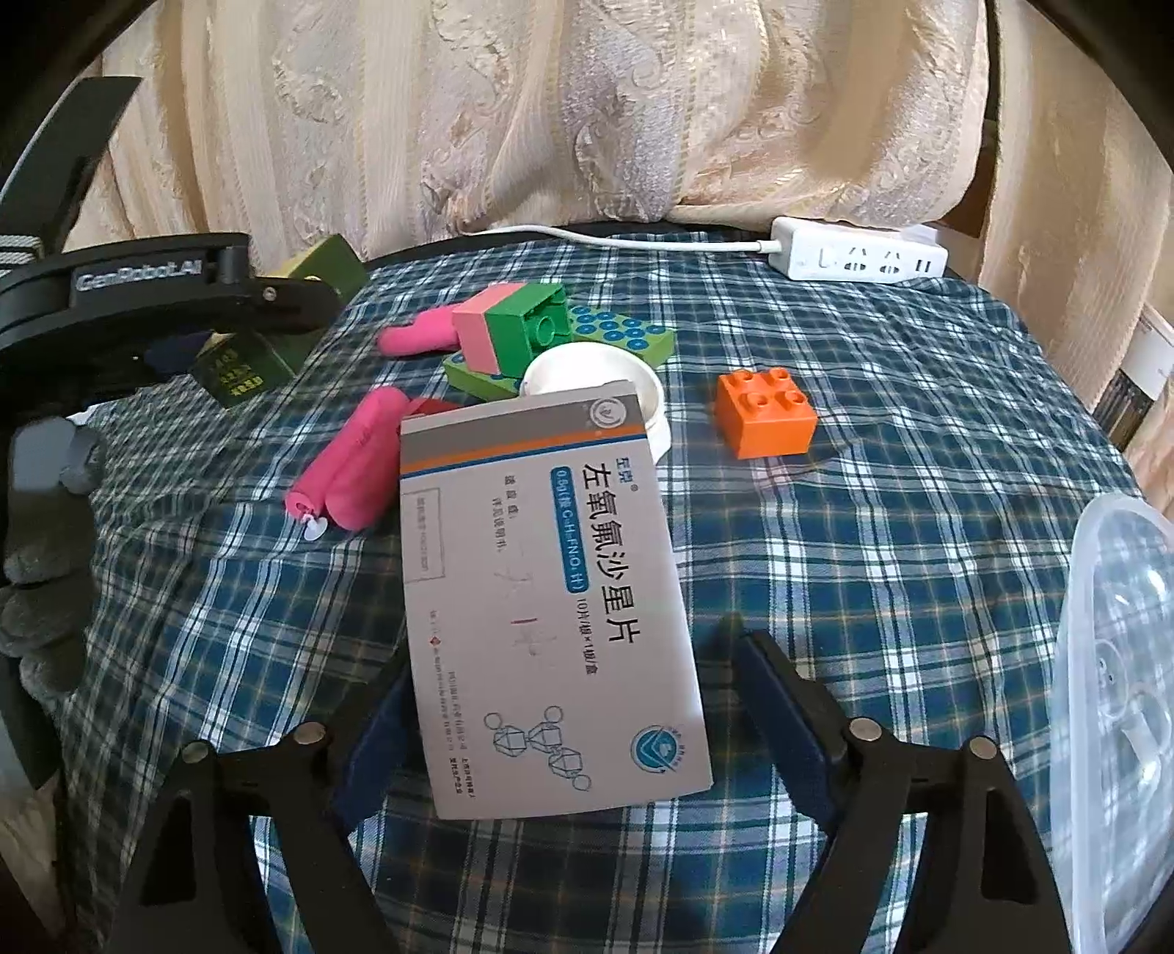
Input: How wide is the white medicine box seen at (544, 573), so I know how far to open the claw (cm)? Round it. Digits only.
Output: 6
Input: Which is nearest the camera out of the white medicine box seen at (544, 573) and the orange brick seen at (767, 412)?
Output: white medicine box
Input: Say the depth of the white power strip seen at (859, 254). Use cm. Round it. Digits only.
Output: 26
